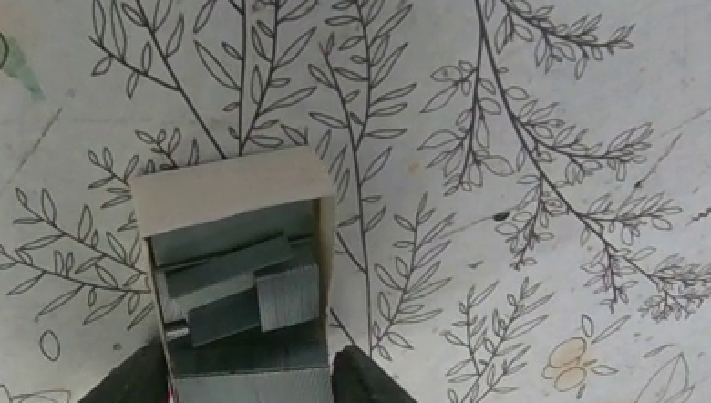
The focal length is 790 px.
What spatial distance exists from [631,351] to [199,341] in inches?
4.44

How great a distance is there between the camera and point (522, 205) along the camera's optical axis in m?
0.152

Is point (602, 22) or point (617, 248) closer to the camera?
point (602, 22)

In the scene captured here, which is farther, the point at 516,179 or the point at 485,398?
the point at 485,398

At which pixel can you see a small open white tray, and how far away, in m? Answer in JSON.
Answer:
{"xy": [228, 196], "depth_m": 0.118}

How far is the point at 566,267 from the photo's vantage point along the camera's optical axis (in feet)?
0.547

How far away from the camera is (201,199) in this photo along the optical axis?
0.386 ft

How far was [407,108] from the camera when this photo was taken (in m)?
0.130

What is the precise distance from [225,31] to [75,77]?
22mm

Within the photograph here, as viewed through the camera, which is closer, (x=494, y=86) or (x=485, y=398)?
(x=494, y=86)

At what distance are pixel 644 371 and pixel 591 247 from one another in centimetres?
5.2

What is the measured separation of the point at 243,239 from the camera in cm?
12.2

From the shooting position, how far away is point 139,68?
0.362 ft

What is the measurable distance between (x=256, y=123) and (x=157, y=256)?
26 millimetres

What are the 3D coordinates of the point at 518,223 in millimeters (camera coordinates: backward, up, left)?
(-154, -4, -30)

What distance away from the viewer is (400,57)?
124 mm

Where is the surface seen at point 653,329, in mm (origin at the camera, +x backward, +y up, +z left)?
(-190, -30, -68)

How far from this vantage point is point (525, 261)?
0.531ft
